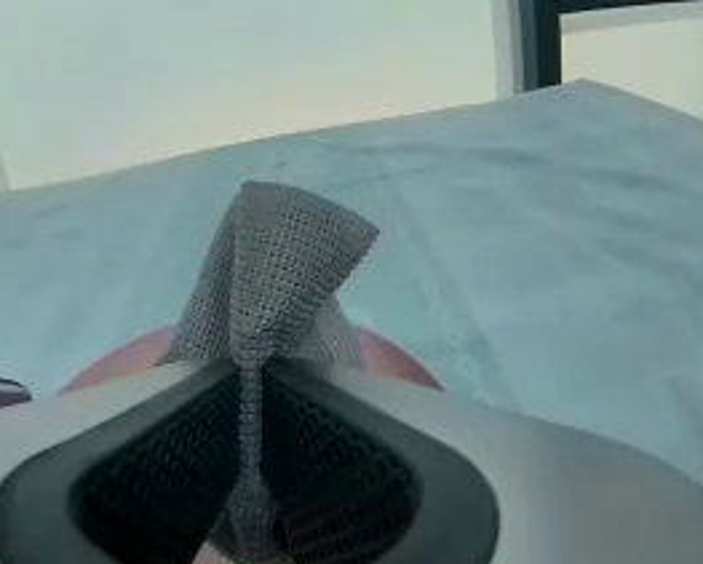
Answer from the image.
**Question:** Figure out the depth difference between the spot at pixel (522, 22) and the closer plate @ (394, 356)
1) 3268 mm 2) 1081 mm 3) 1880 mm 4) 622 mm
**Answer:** 4)

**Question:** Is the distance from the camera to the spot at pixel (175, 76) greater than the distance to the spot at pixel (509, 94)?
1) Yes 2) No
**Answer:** 2)

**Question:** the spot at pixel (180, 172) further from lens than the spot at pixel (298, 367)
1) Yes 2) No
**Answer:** 1)

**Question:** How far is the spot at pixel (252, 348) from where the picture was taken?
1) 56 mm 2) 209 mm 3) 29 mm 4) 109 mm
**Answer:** 4)

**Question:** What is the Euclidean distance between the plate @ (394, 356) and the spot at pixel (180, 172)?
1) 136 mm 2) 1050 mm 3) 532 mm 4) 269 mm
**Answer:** 3)

